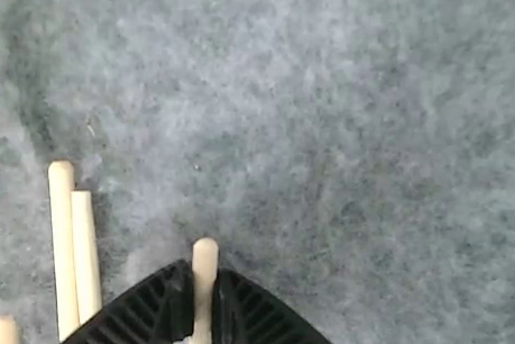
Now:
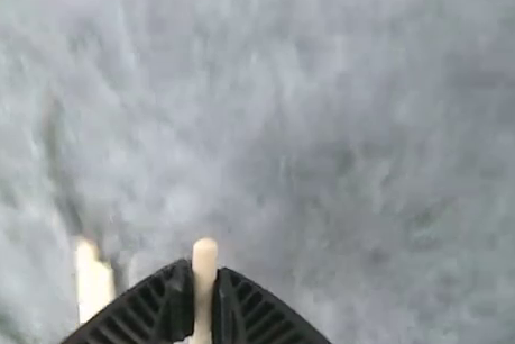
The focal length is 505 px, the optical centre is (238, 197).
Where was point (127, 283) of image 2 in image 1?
[110, 215]
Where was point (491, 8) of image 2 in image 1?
out of view
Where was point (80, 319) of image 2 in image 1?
[52, 256]
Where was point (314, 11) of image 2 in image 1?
out of view
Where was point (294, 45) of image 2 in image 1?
out of view
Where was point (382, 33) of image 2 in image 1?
out of view
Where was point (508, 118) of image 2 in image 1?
out of view
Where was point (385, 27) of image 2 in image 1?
out of view
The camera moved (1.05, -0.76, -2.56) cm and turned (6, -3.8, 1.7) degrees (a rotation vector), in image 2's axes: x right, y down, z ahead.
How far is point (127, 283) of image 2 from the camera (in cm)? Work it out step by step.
Same point in image 1: (110, 215)
Lens distortion: small
Without the rotation = (110, 215) rotated by (-6, 3.8, -1.7) degrees = (145, 271)
Parallax in x = 145 - 127 = 18 px
Pixels from centre = 145 - 238 = -93 px
Depth = (focal length * move right - pixels from centre * move ahead) / parallax = (505 * 1.05 - (-93) * (-2.56)) / 18 = (530.25 - 238.08) / 18 = 292.17 / 18 = 16.2 cm
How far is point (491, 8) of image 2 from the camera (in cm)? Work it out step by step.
Same point in image 1: out of view, so can't triangulate
Depth by eye ~ 13.3 cm
